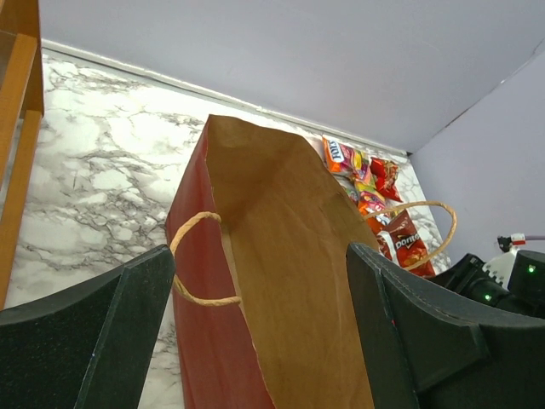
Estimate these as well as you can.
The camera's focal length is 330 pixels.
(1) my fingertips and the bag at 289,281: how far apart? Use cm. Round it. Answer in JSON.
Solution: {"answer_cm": 34}
